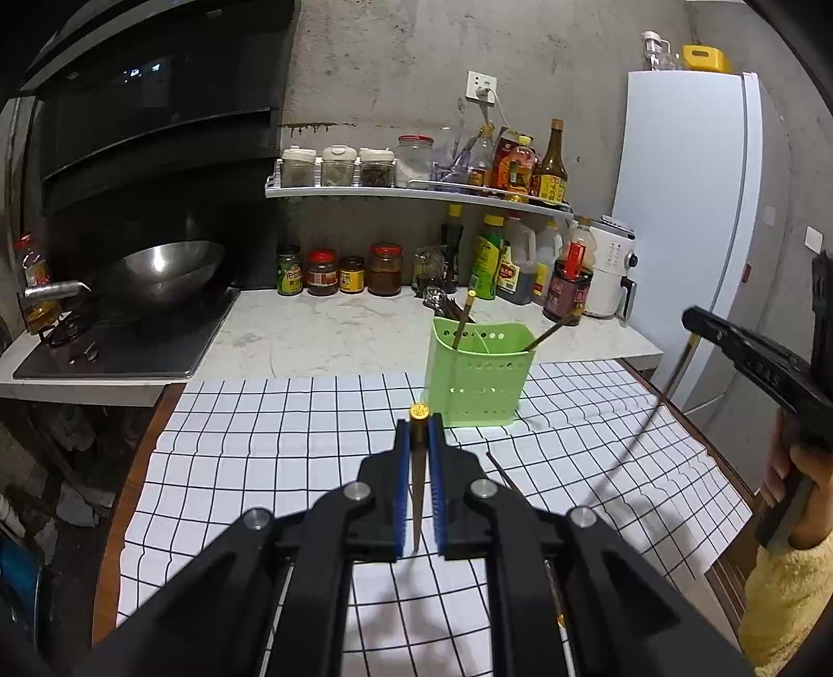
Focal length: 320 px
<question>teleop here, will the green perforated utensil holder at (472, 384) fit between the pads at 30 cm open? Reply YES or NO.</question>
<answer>YES</answer>
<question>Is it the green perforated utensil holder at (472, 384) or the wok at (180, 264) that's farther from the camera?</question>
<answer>The wok, I'd say.</answer>
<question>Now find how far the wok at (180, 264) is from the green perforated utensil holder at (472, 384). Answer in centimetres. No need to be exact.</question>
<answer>Looks like 77 cm.</answer>
